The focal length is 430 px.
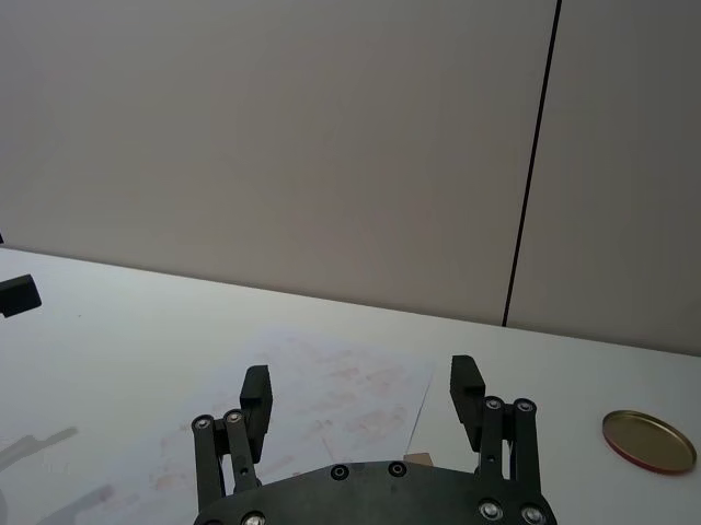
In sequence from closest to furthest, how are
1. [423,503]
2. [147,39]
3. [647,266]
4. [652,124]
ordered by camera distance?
1. [423,503]
2. [652,124]
3. [647,266]
4. [147,39]

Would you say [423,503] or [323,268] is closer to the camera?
[423,503]

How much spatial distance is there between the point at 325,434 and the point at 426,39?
39.4 centimetres

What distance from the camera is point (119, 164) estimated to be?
1.960 ft

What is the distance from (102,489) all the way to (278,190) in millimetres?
361

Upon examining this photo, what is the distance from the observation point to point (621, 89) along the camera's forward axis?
408 millimetres

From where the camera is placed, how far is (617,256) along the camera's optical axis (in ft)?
1.52

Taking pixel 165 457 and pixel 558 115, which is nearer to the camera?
pixel 165 457

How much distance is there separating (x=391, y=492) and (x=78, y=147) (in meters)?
0.68

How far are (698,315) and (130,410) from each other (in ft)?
1.92

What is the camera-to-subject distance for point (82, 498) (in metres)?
0.30

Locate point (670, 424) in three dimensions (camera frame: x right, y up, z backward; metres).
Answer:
(0.288, -0.145, -0.382)

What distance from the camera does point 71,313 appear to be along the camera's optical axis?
1.753 ft

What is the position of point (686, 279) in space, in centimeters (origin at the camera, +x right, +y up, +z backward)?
(35.9, -1.8, -45.4)

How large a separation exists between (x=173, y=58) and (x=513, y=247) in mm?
463

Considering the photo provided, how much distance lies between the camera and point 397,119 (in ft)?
1.56

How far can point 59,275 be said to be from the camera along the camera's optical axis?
0.63m

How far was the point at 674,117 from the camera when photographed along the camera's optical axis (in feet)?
1.33

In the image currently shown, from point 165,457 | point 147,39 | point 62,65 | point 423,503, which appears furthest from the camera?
point 62,65

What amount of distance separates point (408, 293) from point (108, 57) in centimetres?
48.4

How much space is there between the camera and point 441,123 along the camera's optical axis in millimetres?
465

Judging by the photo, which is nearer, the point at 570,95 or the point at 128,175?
the point at 570,95

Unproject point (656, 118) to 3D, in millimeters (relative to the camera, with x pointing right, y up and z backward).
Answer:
(295, 138, -409)
